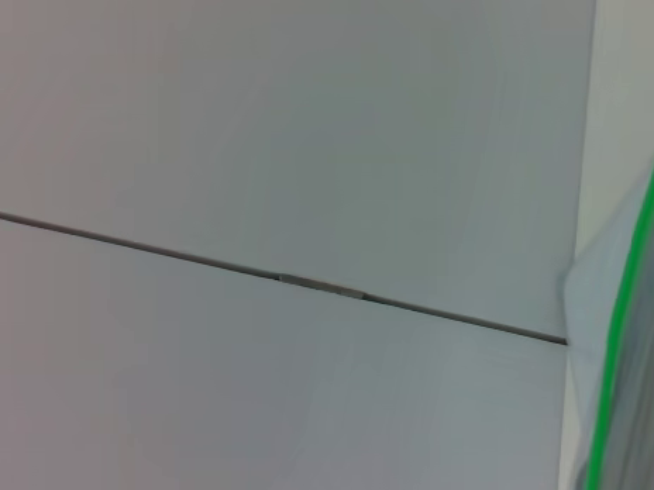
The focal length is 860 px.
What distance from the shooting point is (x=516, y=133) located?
0.483 m

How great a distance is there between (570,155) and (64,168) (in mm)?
273

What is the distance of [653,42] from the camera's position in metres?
0.449

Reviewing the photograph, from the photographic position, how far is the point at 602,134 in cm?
47.6

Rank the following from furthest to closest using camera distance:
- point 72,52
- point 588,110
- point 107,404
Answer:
point 588,110
point 72,52
point 107,404

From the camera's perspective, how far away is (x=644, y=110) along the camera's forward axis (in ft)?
1.441

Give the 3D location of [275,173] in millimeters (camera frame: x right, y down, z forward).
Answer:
(-27, -37, 444)

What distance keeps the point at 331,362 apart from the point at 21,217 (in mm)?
162

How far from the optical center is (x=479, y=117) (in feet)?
1.580

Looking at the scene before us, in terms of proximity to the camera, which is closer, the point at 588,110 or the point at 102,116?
the point at 102,116

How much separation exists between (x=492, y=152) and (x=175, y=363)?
207 millimetres

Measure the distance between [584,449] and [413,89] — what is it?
21.1 cm

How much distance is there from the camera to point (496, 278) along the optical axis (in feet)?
1.481

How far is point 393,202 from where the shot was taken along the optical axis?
453 mm

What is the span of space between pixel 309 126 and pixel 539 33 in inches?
6.22

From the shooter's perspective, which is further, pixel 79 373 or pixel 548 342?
pixel 548 342

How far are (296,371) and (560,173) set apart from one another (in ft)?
0.619

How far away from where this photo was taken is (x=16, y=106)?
0.428 metres

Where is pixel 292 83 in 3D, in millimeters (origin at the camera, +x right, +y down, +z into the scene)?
(-19, -87, 464)

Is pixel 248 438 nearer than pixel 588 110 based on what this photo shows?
Yes

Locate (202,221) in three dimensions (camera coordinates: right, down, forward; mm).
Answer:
(-62, -12, 428)

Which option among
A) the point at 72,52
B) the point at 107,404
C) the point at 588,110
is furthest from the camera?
the point at 588,110

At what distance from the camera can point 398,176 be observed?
45.8 centimetres
